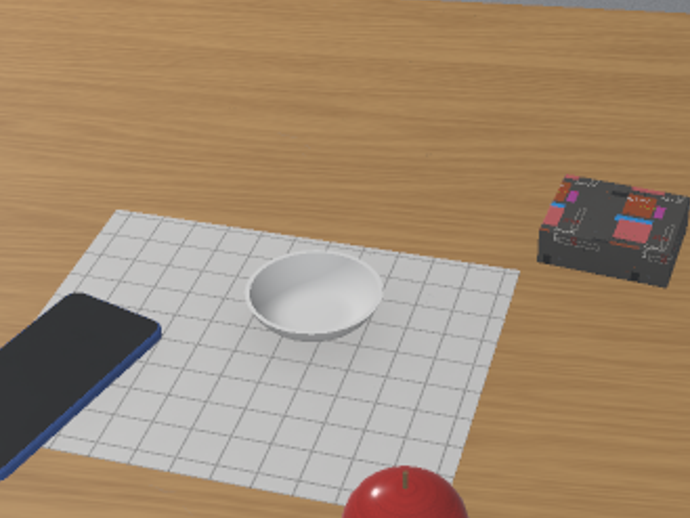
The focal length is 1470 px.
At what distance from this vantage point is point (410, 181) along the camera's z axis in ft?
3.46

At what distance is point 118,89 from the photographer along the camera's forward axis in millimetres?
1173

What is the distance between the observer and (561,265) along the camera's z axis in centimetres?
96.6

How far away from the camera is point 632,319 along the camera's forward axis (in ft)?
3.02

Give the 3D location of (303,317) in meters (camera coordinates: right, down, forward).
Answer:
(-0.026, 0.037, 0.922)

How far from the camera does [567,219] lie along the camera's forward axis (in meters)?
0.96

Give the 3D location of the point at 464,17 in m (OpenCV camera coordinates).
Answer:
(0.103, -0.208, 1.262)

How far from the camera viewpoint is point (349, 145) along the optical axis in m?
1.10

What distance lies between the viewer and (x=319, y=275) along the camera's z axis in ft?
3.11

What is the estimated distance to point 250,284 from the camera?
0.92m

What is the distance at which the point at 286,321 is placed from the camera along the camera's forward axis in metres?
0.92

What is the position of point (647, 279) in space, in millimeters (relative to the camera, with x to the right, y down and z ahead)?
(195, 14, 948)
